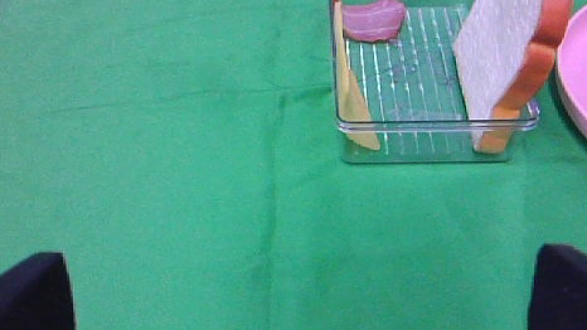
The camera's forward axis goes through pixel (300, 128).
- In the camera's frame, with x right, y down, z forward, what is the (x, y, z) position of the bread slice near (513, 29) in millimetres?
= [136, -63, 397]
